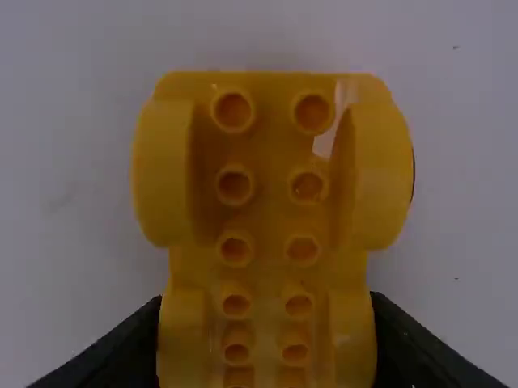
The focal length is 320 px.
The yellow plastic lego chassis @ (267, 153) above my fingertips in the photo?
yes
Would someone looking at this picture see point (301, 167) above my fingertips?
yes
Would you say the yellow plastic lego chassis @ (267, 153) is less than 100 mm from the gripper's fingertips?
yes
